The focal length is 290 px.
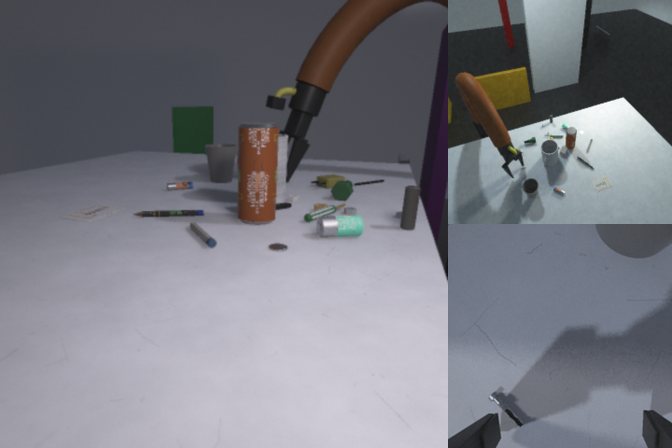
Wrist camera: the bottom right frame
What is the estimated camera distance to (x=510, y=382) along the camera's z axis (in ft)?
0.48

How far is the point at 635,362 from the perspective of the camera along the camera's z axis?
14.9 cm

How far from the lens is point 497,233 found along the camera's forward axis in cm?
16.2

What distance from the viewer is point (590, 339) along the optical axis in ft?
0.50

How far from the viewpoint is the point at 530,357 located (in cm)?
14.9

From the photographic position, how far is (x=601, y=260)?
0.524 feet

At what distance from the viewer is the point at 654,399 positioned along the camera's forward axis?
146 millimetres
